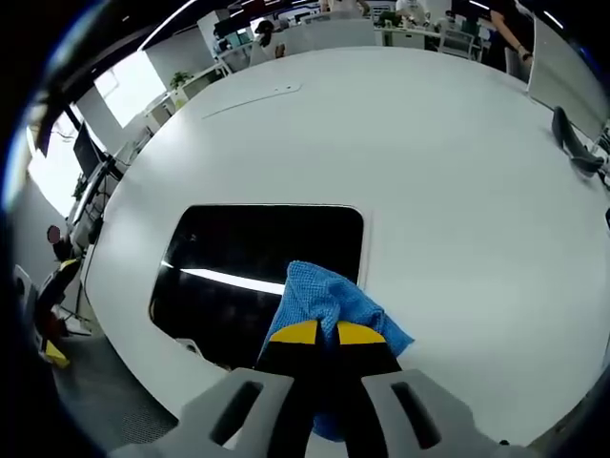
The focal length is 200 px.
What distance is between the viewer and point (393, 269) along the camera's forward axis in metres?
0.144

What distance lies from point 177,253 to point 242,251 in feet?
0.323

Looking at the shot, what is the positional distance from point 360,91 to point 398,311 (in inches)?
14.53

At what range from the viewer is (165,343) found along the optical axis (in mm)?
147

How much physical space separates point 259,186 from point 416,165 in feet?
0.574

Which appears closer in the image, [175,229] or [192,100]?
[175,229]

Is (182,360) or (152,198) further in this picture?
(152,198)

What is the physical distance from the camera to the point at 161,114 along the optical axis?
3.069 metres

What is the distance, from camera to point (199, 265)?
18.0cm

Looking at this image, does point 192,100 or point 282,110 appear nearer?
point 282,110

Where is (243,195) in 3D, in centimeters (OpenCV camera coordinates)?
(-8.1, -4.3, 21.7)

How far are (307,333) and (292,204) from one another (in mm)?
128

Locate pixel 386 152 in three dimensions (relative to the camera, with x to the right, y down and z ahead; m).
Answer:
(0.082, -0.091, 0.206)

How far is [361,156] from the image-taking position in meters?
0.209

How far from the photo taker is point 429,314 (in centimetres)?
12.2

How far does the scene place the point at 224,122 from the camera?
356 millimetres

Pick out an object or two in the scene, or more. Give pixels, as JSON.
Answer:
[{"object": "fragile mirror", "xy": [248, 258]}]

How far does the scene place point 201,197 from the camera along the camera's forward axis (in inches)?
9.33
